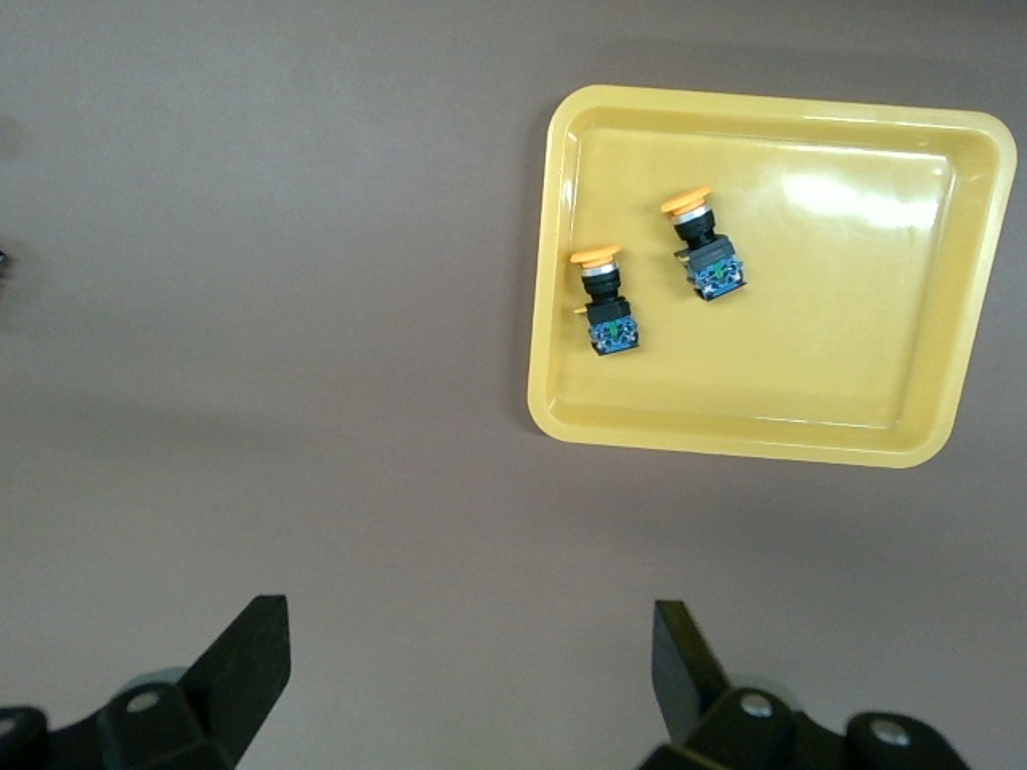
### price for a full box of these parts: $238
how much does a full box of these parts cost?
$238

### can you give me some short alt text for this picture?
two push-button switches with orange caps lie in a yellow tray on a grey surface, with black gripper fingers below.

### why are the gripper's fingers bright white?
they aren't white, the gripper's fingers are black.

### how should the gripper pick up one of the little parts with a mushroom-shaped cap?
close gently around the sides of its body and avoid pressing down on the cap.

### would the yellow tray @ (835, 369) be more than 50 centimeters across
Nope.

